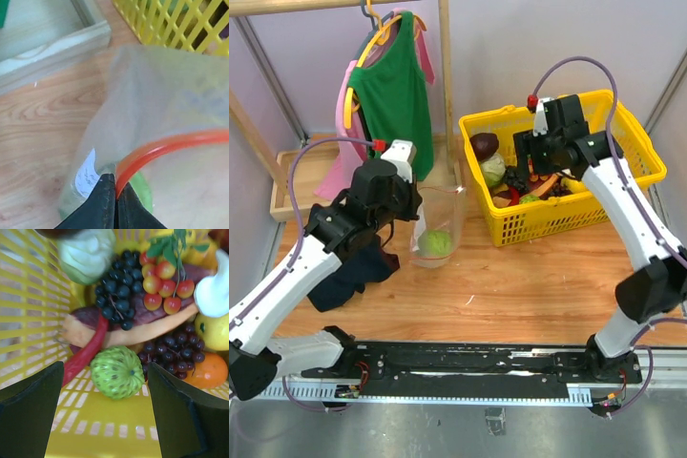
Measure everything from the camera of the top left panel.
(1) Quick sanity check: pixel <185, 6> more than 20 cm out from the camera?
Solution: Yes.
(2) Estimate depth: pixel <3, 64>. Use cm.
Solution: About 37.6 cm.
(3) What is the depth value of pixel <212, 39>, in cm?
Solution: About 29.3 cm.
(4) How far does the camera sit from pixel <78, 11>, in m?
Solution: About 0.450 m.
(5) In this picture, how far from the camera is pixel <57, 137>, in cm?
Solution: About 41.5 cm.
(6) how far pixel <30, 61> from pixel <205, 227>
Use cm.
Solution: About 30.1 cm.
